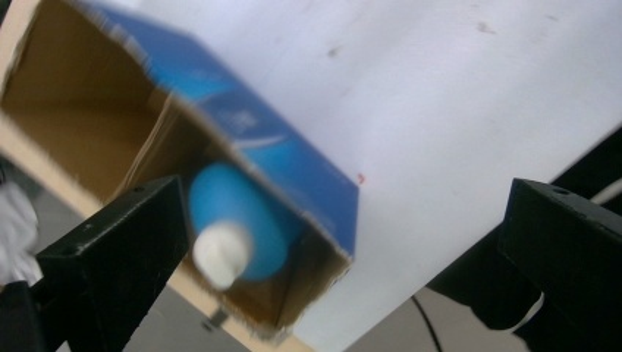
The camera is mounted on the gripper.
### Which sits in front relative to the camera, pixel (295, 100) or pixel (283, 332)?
Pixel (283, 332) is closer to the camera.

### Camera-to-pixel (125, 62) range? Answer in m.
That's 0.299 metres.

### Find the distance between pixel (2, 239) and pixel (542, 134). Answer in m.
It comes to 1.426 metres.

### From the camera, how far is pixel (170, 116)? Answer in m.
Somewhere near 0.196 metres.

